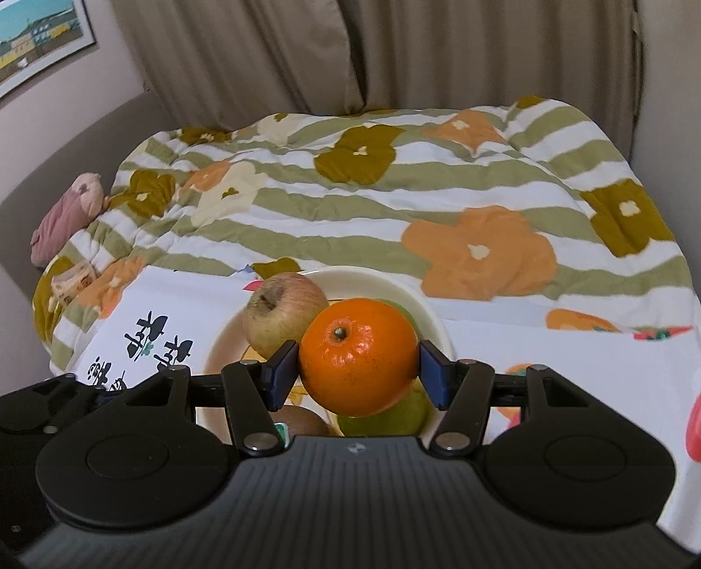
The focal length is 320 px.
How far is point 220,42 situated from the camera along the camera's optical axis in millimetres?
1065

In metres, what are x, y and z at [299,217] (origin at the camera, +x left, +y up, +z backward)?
(0.132, 0.123, -0.769)

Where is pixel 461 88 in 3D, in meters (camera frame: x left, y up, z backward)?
(-0.391, 0.661, -1.018)

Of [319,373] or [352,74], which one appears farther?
[352,74]

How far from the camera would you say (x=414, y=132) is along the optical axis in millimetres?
793

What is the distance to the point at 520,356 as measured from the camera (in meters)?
0.23

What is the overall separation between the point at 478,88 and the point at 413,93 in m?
0.24

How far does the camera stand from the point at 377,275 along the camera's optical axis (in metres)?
0.28

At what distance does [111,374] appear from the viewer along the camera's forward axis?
0.30 metres

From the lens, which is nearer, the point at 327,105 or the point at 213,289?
the point at 213,289

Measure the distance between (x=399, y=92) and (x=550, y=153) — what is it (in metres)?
0.63

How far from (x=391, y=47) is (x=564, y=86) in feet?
2.12

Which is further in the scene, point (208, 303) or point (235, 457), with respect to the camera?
point (208, 303)

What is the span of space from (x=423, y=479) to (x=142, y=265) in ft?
3.24

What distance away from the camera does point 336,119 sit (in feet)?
3.35

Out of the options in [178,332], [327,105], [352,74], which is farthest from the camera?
[327,105]

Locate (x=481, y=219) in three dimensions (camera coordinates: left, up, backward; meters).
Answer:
(-0.247, 0.096, -0.601)

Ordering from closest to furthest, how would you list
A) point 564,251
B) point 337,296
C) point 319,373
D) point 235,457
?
1. point 235,457
2. point 319,373
3. point 337,296
4. point 564,251

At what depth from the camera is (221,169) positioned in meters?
1.01

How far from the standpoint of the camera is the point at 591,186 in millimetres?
616

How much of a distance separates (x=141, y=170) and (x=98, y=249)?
0.41 meters

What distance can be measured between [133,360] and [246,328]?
201mm

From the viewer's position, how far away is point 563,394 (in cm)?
7.3
